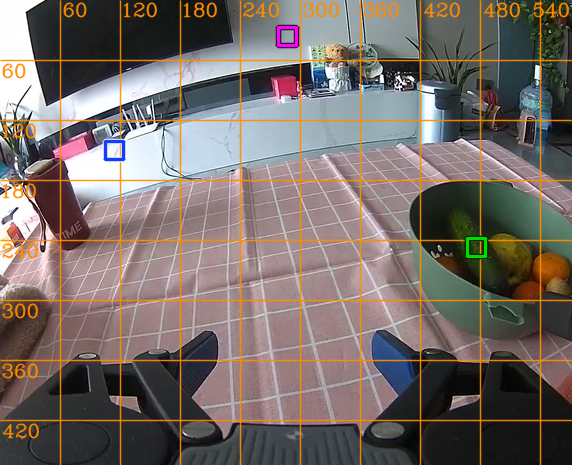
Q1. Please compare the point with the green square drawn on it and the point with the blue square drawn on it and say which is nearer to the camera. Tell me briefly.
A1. Going with the point with the green square drawn on it.

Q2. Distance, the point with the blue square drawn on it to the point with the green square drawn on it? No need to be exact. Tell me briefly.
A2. 1.82 metres or so.

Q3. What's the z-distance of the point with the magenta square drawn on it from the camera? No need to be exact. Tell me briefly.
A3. Around 1.65 metres.

